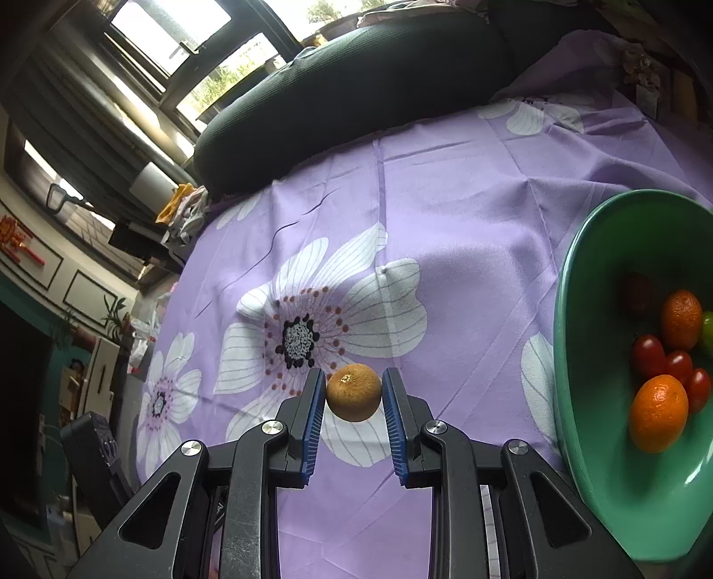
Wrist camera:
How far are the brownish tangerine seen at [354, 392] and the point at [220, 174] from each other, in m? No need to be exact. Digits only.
0.66
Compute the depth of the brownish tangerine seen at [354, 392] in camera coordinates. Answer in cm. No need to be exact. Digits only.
11
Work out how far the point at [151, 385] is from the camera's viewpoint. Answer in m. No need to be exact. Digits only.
0.39
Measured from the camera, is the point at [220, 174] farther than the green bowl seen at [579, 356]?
yes
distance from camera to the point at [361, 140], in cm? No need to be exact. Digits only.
43
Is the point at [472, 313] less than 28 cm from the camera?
yes
